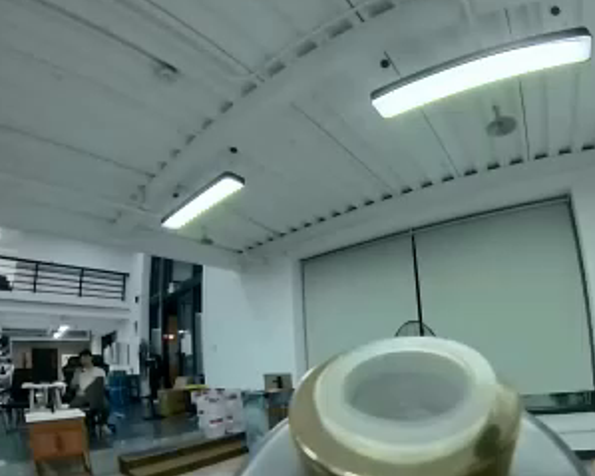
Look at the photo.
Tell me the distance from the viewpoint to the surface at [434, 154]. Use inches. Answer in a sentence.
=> The estimated depth of the surface at [434, 154] from the camera is 104.0 inches.
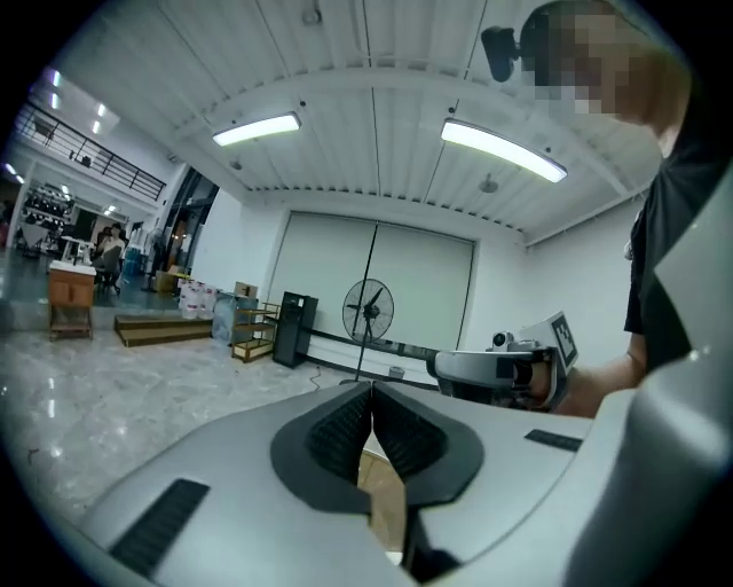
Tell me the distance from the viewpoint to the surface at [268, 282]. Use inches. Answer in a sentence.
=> The estimated depth of the surface at [268, 282] from the camera is 118.4 inches.
